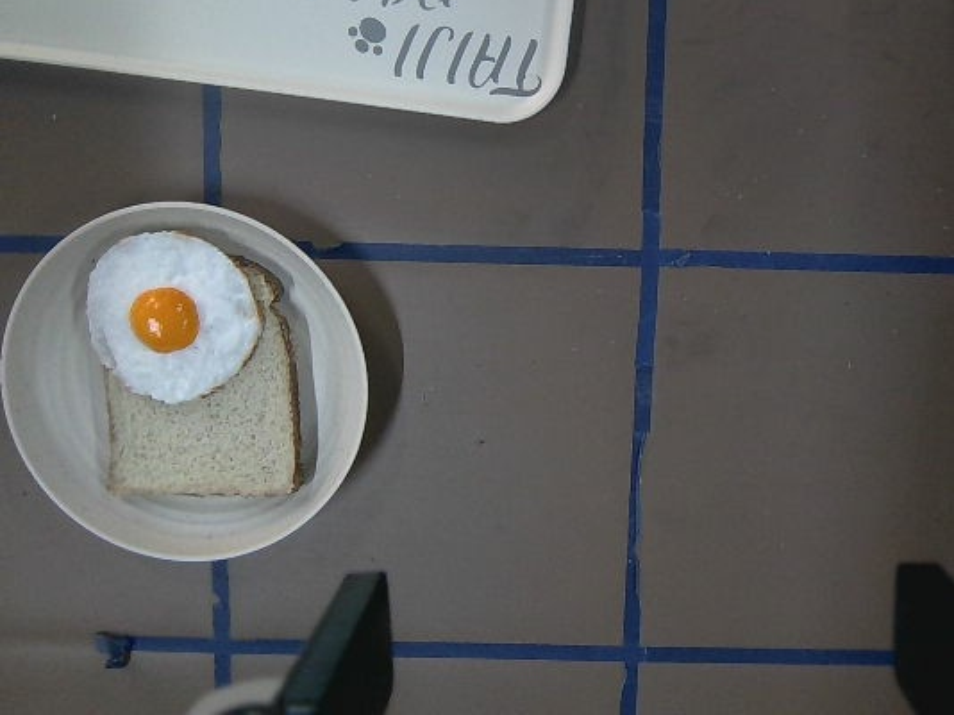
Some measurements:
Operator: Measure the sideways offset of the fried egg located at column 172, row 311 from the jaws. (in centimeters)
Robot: 22.5 cm to the left
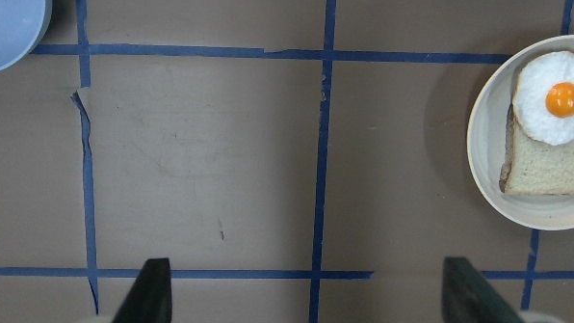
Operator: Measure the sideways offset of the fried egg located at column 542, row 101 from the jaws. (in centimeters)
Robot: 25.2 cm to the right
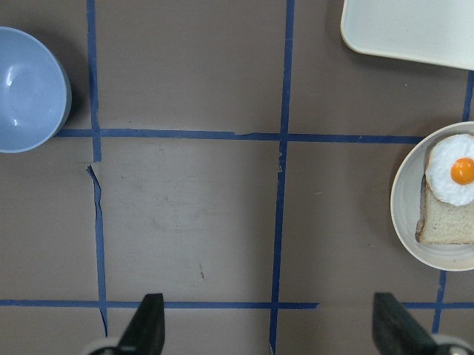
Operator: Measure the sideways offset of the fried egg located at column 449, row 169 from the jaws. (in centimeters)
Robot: 25.3 cm to the right
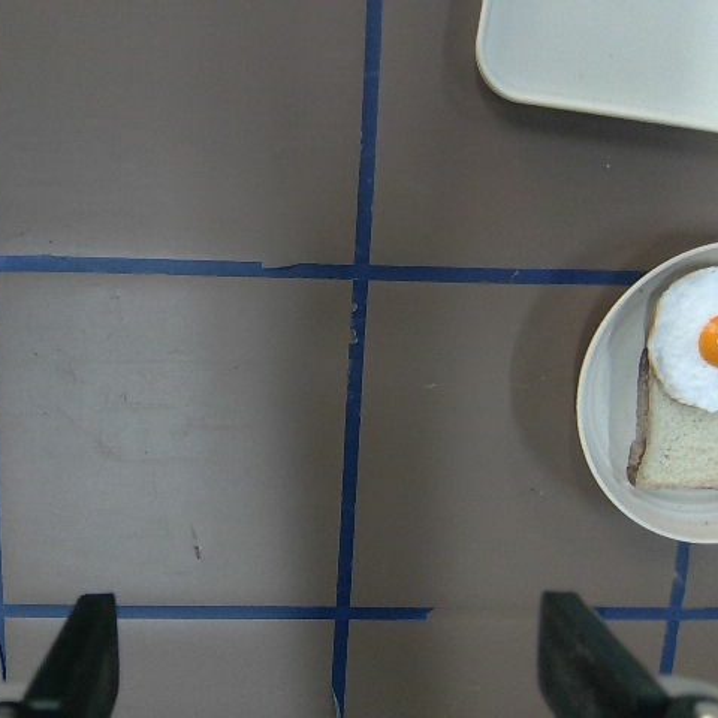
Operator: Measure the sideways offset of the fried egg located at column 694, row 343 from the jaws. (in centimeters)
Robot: 25.2 cm to the right
